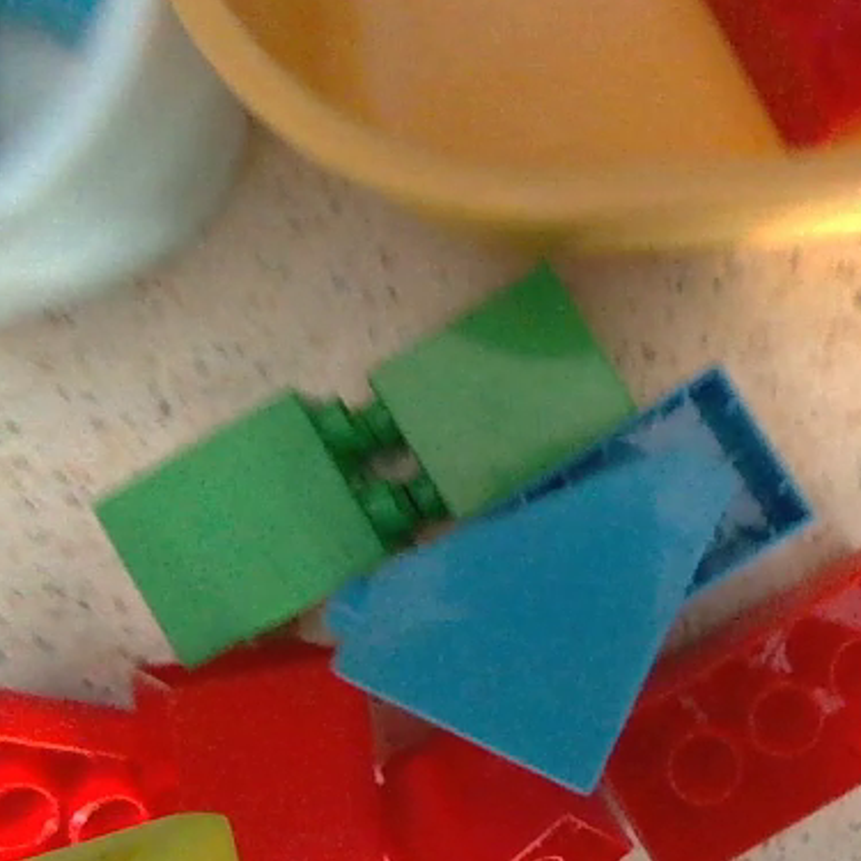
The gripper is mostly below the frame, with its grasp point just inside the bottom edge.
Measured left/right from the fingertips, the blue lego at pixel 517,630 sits 6 mm to the left.
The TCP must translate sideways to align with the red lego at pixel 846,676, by 49 mm to the right.
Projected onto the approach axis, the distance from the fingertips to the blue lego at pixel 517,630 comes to 32 mm.
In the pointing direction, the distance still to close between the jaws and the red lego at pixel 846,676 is 58 mm.
